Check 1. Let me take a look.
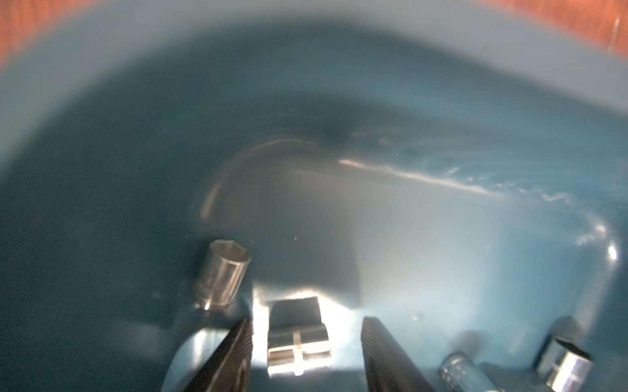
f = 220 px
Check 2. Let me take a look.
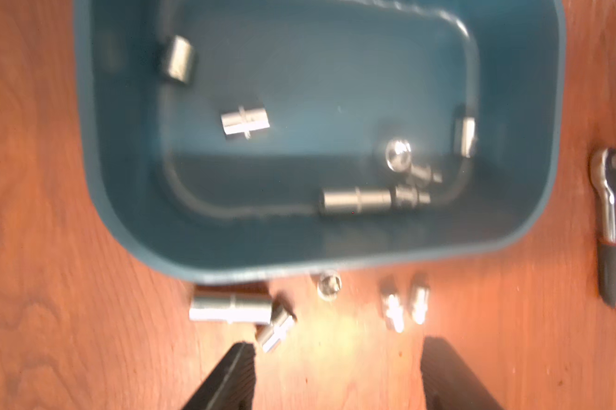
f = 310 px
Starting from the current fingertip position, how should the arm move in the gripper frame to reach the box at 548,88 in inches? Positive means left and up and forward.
[-5, +2, +5]
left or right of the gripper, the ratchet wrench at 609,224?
right
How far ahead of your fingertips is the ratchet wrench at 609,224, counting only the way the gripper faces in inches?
7
